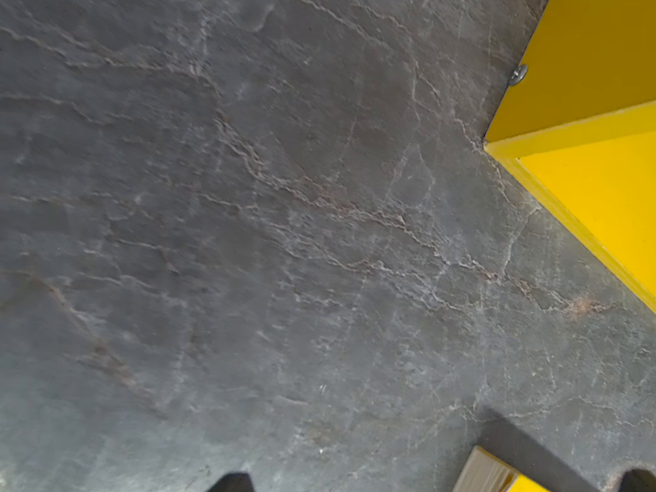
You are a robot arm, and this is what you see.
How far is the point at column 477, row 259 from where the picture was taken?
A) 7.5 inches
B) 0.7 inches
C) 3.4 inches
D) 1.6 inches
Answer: A
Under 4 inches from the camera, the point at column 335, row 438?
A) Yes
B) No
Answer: B
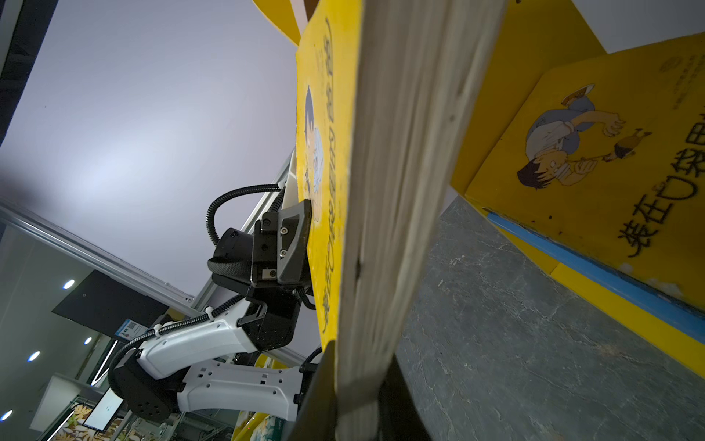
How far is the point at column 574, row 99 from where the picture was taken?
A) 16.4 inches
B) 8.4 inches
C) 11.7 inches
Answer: B
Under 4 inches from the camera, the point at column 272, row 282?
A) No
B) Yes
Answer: A
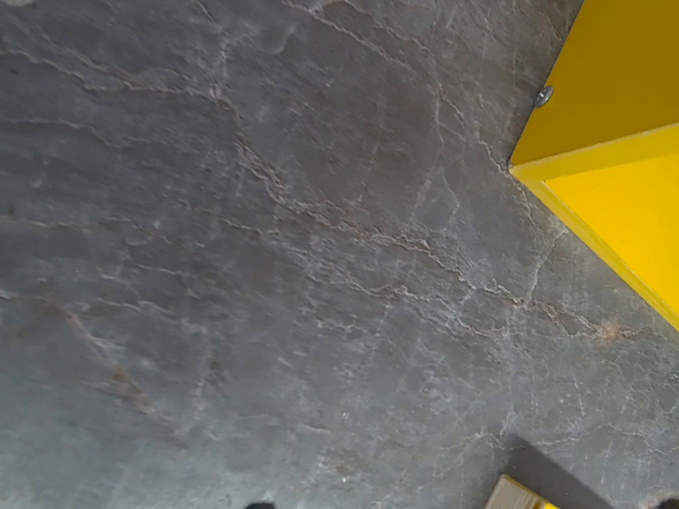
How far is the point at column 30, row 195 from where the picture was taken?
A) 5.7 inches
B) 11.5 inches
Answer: A
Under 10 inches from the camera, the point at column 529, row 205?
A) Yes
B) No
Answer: A
